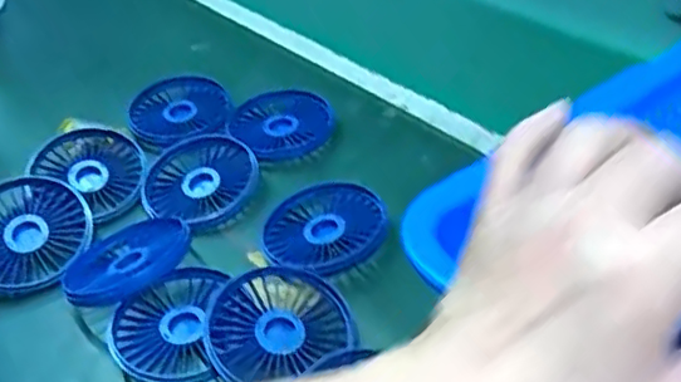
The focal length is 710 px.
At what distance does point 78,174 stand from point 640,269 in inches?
17.96

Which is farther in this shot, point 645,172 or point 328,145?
point 328,145

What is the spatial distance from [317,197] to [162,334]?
155 millimetres

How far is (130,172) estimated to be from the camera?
0.557 m

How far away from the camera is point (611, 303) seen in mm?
192

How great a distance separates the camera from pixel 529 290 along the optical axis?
0.679 ft

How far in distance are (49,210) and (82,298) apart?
111 mm

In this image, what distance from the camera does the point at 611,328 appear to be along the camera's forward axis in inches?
7.50

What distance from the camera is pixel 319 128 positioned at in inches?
22.68

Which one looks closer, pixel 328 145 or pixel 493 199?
pixel 493 199

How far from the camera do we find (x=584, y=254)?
20.0cm

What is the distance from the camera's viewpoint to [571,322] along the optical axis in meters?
0.196

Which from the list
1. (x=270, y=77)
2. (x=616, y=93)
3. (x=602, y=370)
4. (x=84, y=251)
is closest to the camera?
(x=602, y=370)

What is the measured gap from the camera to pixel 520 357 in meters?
0.199

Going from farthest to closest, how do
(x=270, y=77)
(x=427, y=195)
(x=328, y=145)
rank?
1. (x=270, y=77)
2. (x=328, y=145)
3. (x=427, y=195)

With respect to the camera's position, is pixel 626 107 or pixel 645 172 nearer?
pixel 645 172

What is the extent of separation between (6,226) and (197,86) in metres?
0.218

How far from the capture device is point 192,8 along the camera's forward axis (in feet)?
2.405

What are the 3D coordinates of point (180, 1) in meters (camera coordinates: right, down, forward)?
(-0.171, -0.201, 0.754)

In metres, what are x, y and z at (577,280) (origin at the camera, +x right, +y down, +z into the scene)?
(0.067, 0.025, 0.199)

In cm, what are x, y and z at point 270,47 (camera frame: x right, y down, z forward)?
(-6.5, -13.5, 66.2)

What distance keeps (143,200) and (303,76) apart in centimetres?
18.6

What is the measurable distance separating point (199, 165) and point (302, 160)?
0.081 metres
